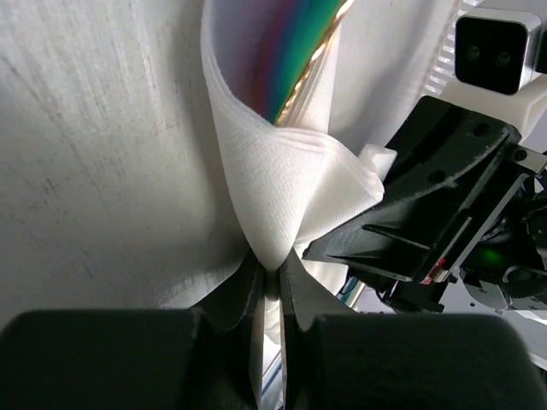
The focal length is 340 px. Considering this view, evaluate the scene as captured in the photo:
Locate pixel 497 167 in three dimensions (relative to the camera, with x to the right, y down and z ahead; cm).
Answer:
(12.3, -2.4, 18.3)

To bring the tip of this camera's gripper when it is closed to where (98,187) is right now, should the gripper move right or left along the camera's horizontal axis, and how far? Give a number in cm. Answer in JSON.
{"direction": "left", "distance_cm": 3.2}

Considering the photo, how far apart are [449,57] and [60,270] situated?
0.319m

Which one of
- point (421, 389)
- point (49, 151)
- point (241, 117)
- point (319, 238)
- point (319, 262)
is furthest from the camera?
point (319, 262)

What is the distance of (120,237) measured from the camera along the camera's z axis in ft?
0.245

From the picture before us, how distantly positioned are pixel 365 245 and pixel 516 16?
0.144 m

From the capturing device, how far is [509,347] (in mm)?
31

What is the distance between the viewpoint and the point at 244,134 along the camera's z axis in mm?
78

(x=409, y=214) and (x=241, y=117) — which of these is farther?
(x=409, y=214)

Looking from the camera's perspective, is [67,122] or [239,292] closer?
[67,122]

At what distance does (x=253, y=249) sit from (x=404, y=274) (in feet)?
0.391

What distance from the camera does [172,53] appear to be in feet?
0.198

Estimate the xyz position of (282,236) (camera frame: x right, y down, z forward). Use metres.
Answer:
(0.002, 0.009, 0.112)

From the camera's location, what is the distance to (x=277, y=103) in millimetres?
84

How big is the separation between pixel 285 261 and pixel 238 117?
6.3cm

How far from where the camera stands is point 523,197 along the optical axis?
0.200 meters

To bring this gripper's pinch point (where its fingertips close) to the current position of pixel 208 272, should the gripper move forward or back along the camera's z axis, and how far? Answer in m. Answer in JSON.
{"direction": "back", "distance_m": 0.028}

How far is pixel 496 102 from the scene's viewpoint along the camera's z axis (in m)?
0.196

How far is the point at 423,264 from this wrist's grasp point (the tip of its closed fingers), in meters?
0.098

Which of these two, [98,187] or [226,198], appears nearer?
[98,187]

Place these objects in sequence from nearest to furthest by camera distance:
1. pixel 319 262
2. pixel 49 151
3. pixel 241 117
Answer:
pixel 49 151, pixel 241 117, pixel 319 262

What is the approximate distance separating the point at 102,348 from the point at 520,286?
0.305m

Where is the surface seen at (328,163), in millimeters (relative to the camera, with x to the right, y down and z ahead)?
(17, -15, 108)

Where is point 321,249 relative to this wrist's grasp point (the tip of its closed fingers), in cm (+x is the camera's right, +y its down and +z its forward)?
(2.6, 0.3, 2.2)

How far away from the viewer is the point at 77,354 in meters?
0.031

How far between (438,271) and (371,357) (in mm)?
184

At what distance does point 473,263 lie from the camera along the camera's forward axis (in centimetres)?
24.3
